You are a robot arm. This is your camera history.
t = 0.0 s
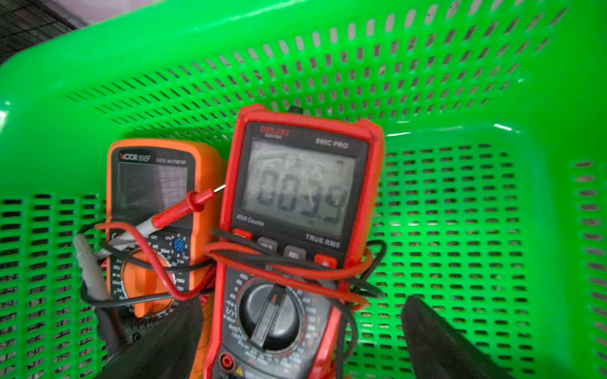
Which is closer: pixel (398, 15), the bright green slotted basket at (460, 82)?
pixel (398, 15)
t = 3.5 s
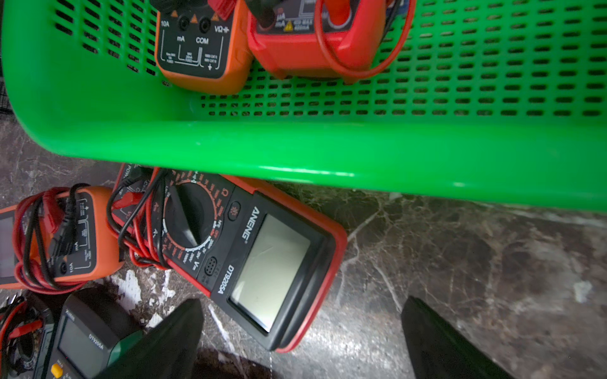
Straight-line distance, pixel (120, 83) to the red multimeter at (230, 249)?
13.8 centimetres
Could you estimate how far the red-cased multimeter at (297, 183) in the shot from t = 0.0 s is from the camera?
10.4 centimetres
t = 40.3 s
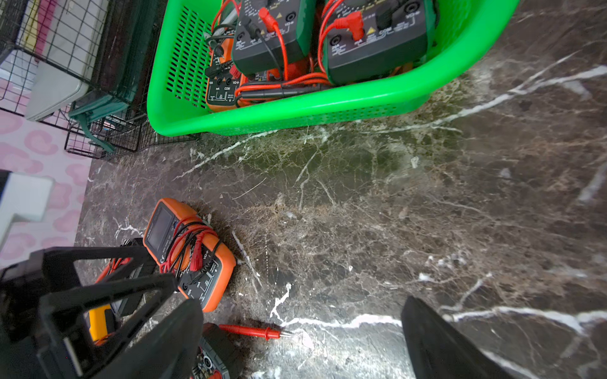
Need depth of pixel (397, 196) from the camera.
21.3 centimetres
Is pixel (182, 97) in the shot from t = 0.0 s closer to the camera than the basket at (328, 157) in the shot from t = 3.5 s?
no
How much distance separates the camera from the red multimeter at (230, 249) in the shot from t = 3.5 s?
14.4 centimetres
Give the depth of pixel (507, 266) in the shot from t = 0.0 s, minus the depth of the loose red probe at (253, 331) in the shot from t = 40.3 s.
-12.2 centimetres
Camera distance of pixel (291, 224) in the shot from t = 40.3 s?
26.5 centimetres
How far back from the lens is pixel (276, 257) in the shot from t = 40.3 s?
26.7 centimetres
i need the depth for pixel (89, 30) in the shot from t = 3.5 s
13.9 centimetres
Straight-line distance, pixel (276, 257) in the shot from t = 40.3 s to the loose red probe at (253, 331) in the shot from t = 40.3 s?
8.3 centimetres
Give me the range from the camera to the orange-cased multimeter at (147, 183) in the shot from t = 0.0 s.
14.4 centimetres
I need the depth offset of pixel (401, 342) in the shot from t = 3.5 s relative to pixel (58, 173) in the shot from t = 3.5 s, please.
-12.4 centimetres
